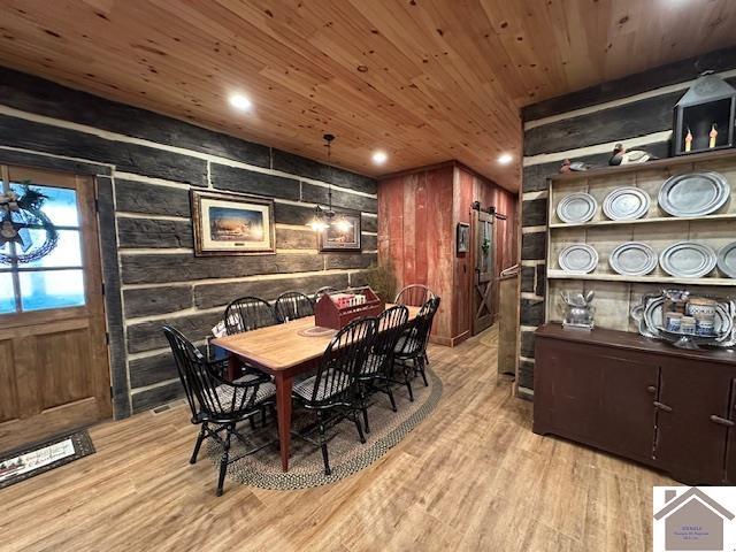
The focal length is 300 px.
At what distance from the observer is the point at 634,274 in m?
2.22

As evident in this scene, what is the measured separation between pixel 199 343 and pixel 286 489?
1849mm

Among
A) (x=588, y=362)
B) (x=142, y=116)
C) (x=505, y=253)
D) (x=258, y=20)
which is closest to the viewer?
(x=258, y=20)

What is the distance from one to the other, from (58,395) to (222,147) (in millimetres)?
2609

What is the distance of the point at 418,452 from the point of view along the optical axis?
2152 mm

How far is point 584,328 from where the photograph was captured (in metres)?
2.31

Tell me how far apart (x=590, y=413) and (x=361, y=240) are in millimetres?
3610

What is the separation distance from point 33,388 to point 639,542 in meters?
3.98

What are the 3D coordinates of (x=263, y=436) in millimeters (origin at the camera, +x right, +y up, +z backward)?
(-818, -1261, -2338)

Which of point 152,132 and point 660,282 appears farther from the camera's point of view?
point 152,132

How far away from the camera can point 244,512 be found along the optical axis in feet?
5.48

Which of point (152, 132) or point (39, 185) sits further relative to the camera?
point (152, 132)

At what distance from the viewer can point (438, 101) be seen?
8.48 ft

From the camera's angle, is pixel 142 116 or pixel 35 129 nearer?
pixel 35 129

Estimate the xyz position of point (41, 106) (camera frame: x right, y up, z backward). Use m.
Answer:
(-2.38, 1.24, -2.17)

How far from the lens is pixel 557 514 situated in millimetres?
1619

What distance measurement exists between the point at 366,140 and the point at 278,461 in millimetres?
3249

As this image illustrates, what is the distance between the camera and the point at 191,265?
9.80ft

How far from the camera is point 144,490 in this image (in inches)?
72.4

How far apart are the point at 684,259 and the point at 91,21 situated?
3981mm

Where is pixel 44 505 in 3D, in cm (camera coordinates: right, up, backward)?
(-189, -134, -173)

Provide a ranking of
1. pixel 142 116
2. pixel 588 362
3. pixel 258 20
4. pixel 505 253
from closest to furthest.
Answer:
pixel 258 20 → pixel 588 362 → pixel 142 116 → pixel 505 253

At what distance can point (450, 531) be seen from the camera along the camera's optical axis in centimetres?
154
